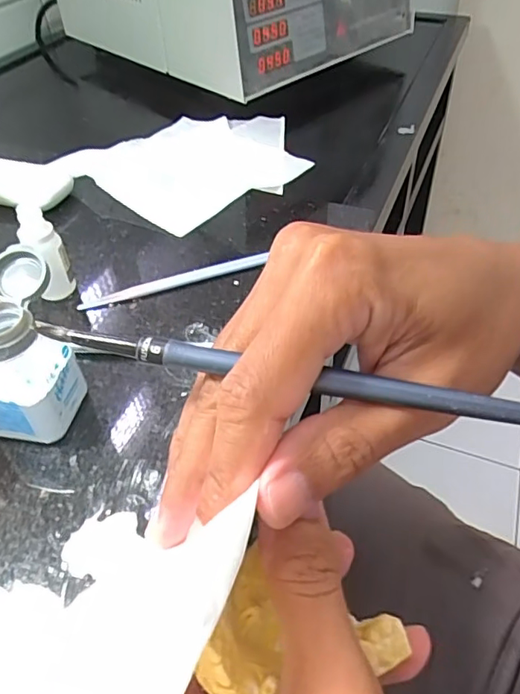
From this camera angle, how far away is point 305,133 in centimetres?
65.0

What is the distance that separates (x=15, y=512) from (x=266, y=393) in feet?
0.59

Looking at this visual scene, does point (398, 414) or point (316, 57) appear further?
point (316, 57)

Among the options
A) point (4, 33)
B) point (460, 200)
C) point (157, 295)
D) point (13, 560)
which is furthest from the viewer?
point (460, 200)

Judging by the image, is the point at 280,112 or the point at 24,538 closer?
the point at 24,538

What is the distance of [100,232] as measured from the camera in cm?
41.4

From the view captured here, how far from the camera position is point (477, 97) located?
0.97 m

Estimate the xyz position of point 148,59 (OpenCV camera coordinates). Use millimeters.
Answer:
(-133, -344, 625)

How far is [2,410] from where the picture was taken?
0.26 metres

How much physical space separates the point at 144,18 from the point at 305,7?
0.590 feet

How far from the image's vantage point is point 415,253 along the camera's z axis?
15.5 centimetres

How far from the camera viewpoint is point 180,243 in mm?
397

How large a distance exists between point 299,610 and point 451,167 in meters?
1.15

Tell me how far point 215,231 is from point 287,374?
0.944 ft

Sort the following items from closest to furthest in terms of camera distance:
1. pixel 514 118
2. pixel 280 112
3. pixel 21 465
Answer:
pixel 21 465
pixel 280 112
pixel 514 118

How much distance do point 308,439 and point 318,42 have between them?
0.59 metres

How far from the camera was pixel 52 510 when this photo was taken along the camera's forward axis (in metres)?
0.26

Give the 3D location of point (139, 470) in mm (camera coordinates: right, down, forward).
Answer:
(-59, 60, 271)

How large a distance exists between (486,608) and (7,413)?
0.40 meters

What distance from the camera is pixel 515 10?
77.8 cm

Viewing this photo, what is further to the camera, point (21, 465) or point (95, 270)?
point (95, 270)

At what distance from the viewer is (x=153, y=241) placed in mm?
399

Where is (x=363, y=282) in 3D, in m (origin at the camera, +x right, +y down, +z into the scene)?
(0.028, -0.018, 0.144)
